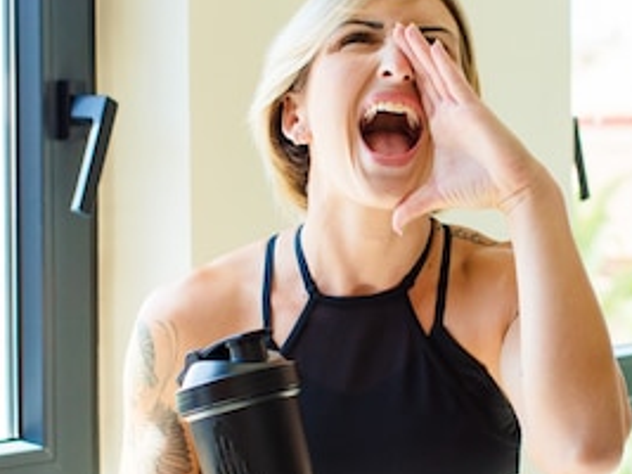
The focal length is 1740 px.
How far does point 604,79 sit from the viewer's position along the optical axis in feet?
10.1

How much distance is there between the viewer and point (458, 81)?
1519 millimetres

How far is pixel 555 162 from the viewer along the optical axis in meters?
2.62

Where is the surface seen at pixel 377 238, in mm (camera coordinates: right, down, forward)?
(58, 1, 1633)

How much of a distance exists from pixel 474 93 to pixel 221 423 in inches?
16.4

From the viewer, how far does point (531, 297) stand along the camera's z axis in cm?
151

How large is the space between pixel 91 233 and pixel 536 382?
0.74 m

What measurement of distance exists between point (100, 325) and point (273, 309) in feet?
1.64

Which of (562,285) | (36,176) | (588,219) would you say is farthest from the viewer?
(588,219)

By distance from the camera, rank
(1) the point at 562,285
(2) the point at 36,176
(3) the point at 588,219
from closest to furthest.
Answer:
(1) the point at 562,285 → (2) the point at 36,176 → (3) the point at 588,219

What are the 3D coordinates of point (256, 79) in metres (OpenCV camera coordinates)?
(-0.07, -0.19, 2.09)

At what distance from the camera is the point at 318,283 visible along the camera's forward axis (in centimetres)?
165

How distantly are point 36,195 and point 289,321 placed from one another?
0.52 m

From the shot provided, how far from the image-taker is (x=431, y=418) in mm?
1563

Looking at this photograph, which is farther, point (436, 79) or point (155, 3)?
point (155, 3)

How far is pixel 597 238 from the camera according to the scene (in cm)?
309

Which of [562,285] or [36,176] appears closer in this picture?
[562,285]

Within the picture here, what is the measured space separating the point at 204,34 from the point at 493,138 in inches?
24.6

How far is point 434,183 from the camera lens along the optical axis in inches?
60.4

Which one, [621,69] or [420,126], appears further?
[621,69]

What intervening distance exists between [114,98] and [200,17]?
15 centimetres

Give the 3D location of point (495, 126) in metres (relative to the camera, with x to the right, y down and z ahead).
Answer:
(0.16, -0.10, 1.50)

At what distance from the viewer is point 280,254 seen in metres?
1.69
